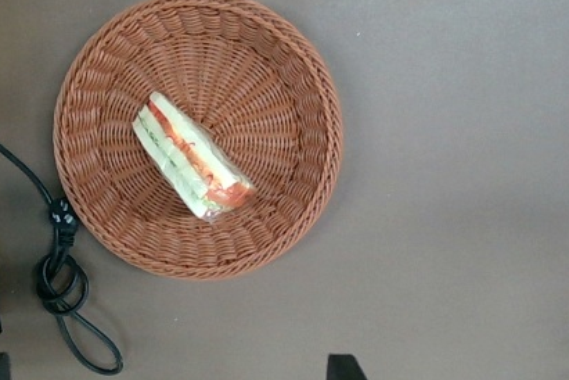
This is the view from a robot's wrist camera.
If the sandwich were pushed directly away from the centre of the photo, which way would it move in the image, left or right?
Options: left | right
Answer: left
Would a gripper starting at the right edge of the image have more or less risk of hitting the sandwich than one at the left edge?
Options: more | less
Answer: less
